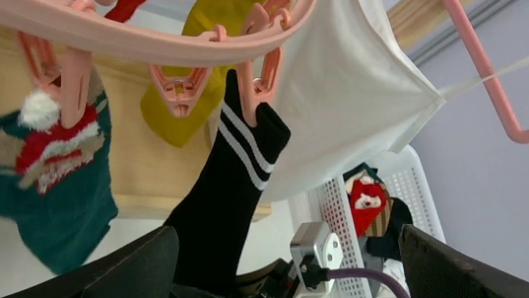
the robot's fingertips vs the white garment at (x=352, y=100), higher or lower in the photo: lower
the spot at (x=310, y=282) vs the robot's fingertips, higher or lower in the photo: lower
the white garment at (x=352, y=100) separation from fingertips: 31.7cm
